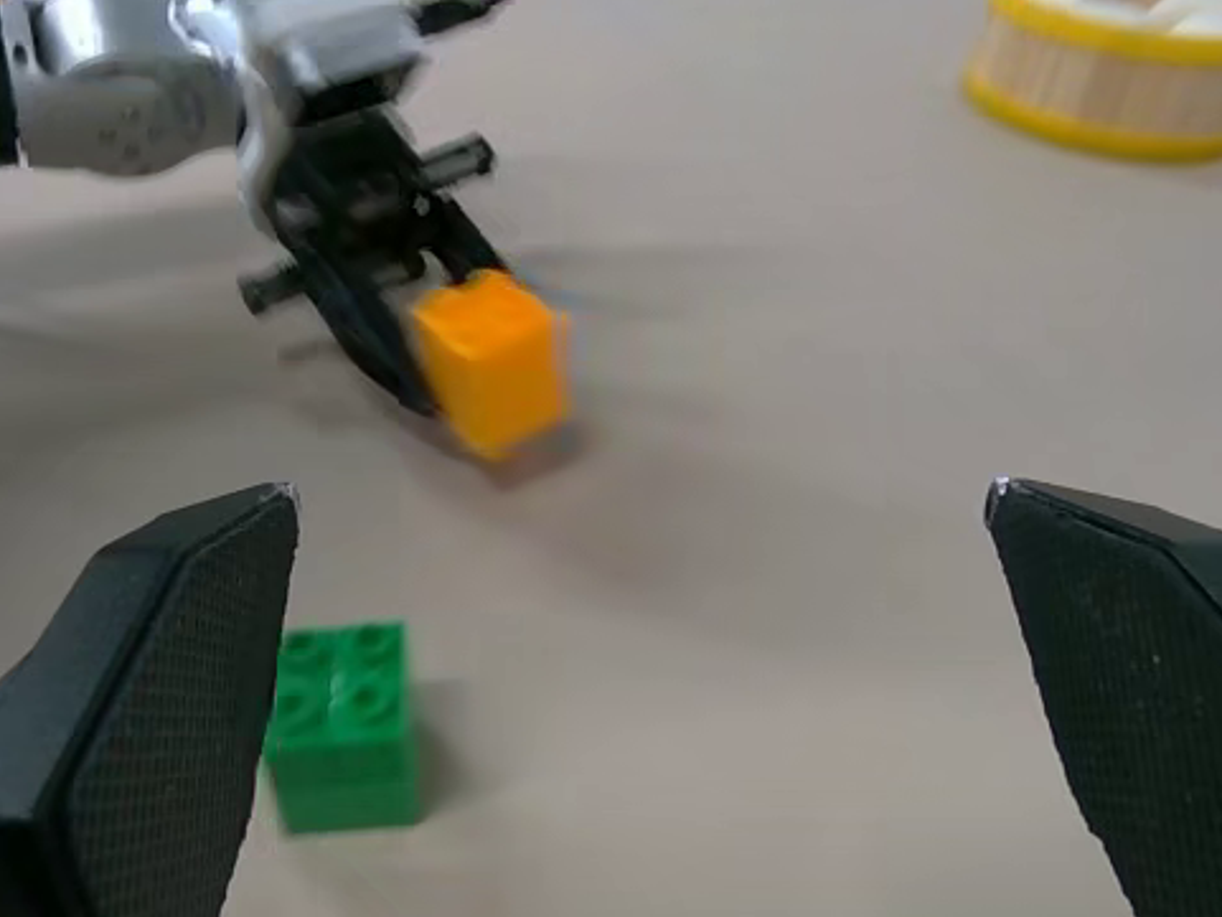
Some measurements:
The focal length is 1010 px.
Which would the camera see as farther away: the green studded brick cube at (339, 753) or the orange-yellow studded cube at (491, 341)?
orange-yellow studded cube

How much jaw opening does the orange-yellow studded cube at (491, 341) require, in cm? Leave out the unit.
4.5

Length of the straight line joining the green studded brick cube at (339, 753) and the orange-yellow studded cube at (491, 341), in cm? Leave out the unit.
12.8

